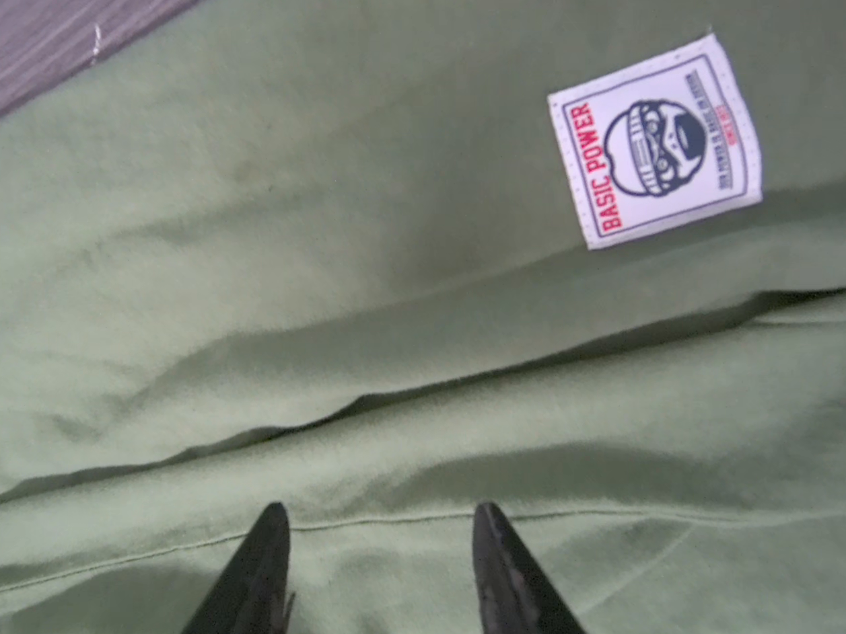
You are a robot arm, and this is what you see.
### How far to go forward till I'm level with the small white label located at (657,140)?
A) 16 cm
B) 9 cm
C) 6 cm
C)

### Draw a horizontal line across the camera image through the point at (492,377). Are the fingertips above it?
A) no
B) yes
A)

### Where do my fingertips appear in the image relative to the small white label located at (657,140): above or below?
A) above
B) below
B)

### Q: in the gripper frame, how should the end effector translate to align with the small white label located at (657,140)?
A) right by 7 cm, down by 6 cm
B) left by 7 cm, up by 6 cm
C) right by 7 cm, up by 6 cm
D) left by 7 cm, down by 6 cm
C)

